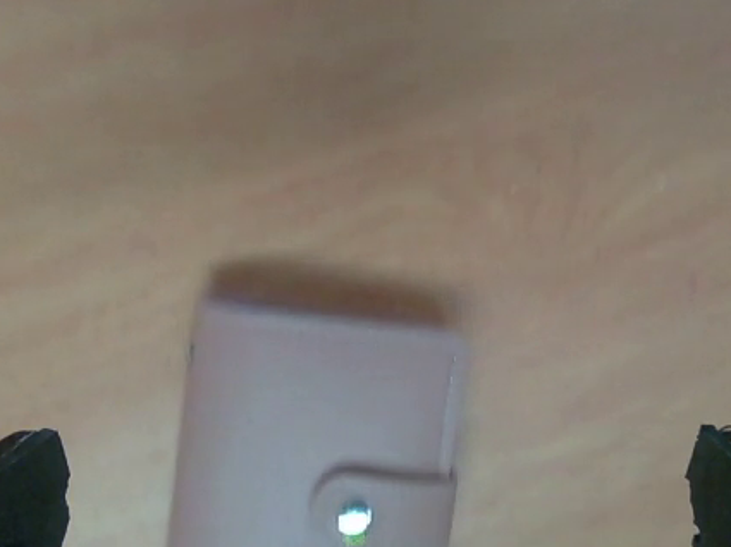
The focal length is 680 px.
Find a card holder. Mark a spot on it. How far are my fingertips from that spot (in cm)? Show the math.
Where the fingertips would meet: pixel (376, 467), depth ≈ 9.5 cm
Card holder: pixel (317, 485), depth ≈ 20.6 cm
Ahead = object depth − fingertip depth = 20.6 − 9.5 = 11.1 cm
Right of the fingertips ≈ -1.7 cm
Down from the fingertips ≈ 4.5 cm
Total distance = √(ahead² + right² + down²) = √(11.1² + (-1.7)² + 4.5²) = 12.1 cm
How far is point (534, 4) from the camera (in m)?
0.200
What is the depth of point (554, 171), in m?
0.203
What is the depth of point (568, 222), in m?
0.204
